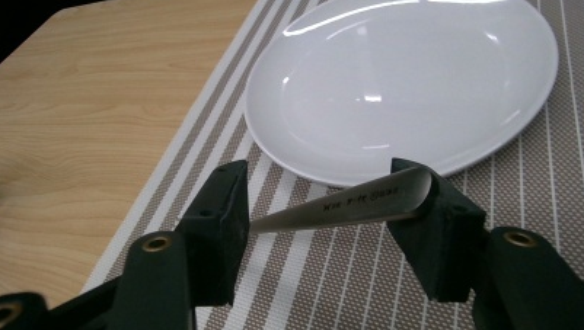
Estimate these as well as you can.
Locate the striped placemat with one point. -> (335, 292)
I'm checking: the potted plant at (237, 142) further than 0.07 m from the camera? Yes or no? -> I don't see any potted plant in this image.
